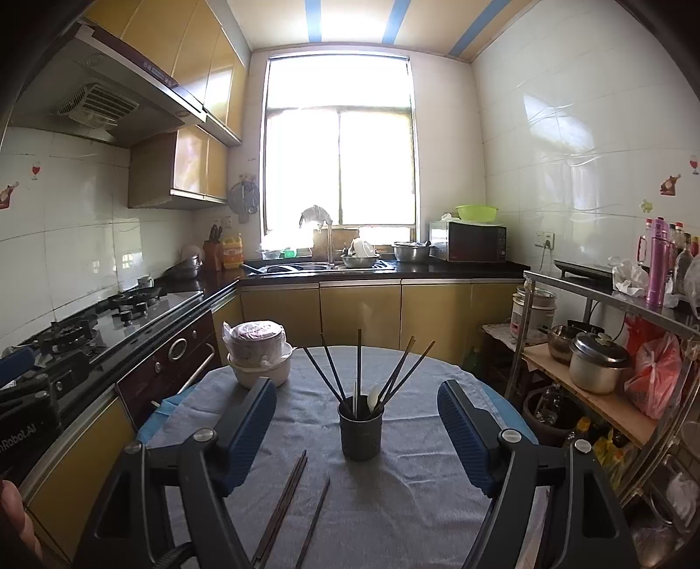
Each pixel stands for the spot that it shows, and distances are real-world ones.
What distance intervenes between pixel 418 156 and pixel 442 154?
20.7 cm

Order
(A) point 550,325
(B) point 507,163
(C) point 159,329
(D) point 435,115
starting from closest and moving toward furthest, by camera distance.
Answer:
(C) point 159,329
(A) point 550,325
(B) point 507,163
(D) point 435,115

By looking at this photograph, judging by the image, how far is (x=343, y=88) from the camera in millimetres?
1559

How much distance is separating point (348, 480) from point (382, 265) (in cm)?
129.3

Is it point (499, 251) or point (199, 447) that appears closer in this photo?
point (199, 447)

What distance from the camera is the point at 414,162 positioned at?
1767 millimetres

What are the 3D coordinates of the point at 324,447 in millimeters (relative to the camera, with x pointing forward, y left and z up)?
(472, 58, -270)

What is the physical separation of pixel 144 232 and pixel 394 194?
169.4 centimetres

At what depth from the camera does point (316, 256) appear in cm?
181.2

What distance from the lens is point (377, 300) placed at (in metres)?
1.392

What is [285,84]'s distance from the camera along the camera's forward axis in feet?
4.937

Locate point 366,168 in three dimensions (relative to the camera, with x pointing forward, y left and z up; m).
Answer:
(1.778, -0.085, 1.021)

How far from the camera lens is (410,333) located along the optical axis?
57.47 inches

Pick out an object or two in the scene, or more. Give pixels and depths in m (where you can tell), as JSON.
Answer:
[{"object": "plastic-wrapped tub", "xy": [256, 339], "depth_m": 0.616}, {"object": "dark utensil holder", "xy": [361, 431], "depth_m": 0.417}, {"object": "white bowl", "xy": [261, 372]}, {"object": "round table", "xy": [437, 504], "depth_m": 0.329}, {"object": "white spoon", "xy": [372, 397], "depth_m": 0.453}]

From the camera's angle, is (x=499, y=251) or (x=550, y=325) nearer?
(x=550, y=325)

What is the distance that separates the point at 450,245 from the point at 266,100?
1.736 meters

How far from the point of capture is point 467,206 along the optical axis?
154.2 centimetres

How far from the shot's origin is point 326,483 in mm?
381
